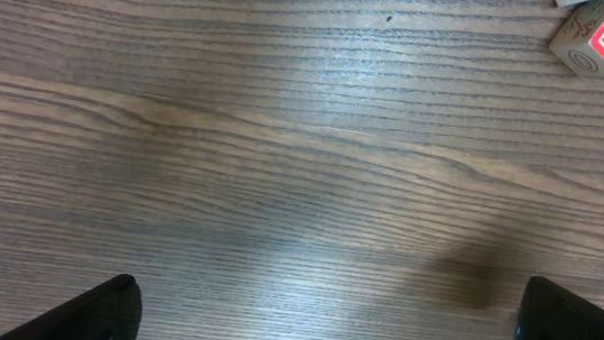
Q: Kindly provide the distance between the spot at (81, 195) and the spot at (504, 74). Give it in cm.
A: 25.7
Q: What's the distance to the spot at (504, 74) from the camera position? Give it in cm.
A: 21.0
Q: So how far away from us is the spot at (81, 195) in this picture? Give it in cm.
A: 21.4
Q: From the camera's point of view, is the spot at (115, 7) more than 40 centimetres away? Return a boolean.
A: false
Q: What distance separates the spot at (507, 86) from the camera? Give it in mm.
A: 212
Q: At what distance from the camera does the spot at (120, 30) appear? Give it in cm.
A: 19.4
